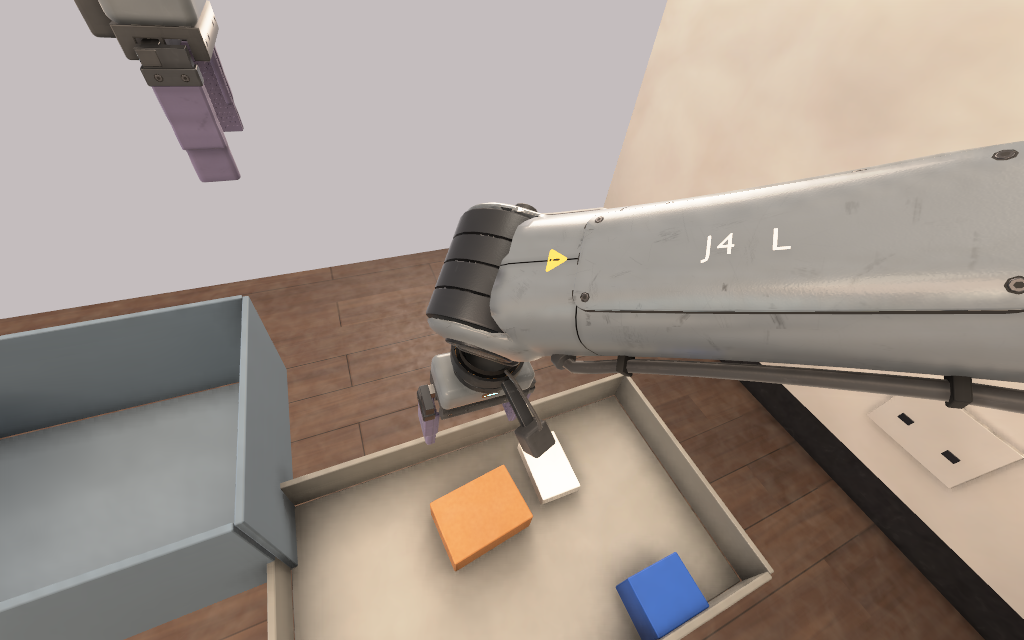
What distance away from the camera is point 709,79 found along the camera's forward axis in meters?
1.327

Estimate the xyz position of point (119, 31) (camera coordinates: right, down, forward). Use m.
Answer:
(-0.256, -0.188, 0.253)

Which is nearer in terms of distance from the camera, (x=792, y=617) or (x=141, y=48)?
(x=141, y=48)

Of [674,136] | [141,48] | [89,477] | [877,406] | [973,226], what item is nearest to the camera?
[973,226]

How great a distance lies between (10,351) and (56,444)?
0.157 m

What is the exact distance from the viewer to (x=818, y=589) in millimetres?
1020

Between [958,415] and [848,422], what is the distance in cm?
25.4

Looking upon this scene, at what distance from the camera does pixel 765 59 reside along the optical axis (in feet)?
3.783

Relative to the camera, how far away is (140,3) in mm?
248

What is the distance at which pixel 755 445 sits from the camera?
1.298 m

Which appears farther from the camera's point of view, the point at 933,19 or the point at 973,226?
the point at 933,19

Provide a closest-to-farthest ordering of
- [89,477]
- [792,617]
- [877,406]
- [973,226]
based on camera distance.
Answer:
[973,226] → [89,477] → [792,617] → [877,406]

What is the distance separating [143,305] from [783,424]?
233.6cm

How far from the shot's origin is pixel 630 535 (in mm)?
531

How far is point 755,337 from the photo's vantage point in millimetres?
131

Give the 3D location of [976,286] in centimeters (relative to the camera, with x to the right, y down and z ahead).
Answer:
(11.4, -0.8, 9.5)

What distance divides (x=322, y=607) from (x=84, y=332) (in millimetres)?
438

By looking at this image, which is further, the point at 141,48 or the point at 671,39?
the point at 671,39

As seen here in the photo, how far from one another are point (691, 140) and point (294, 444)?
5.542ft

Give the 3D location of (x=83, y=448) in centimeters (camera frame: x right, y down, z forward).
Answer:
(-58.6, 17.6, 53.1)

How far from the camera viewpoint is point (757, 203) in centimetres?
13.4

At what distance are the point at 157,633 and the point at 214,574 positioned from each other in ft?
2.489

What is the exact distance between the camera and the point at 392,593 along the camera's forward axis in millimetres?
458
